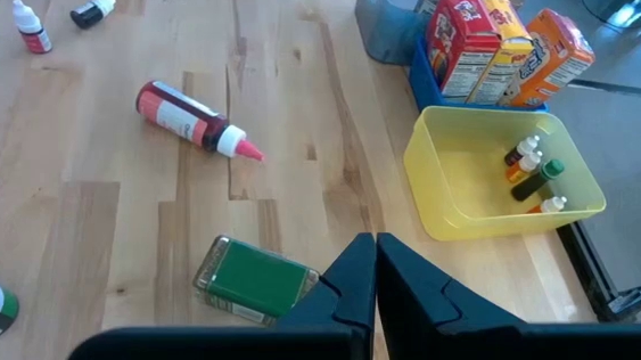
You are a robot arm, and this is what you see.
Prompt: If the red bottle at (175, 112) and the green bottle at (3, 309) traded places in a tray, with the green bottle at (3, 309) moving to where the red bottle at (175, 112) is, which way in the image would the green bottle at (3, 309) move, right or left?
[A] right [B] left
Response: A

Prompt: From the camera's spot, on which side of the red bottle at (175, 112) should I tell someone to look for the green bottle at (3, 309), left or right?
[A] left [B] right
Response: A

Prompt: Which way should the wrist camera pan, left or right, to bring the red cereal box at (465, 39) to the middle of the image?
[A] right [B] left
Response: A

